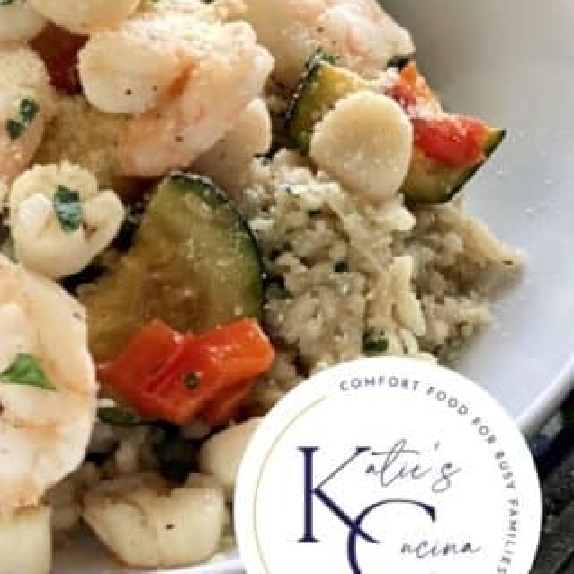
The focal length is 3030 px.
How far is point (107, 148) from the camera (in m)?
0.590
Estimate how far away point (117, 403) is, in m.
0.571
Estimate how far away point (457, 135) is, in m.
0.609
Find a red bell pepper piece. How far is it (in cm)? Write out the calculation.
Pixel: (188, 369)
Endpoints: (105, 384), (272, 353)
Size in the image = √((272 − 105)² + (384 − 353)²) = 170 px
Real size ≈ 3.2 cm
Distance from the camera = focal length × real size / size in the image = 3030 × 3.2 / 170 = 57.0 cm
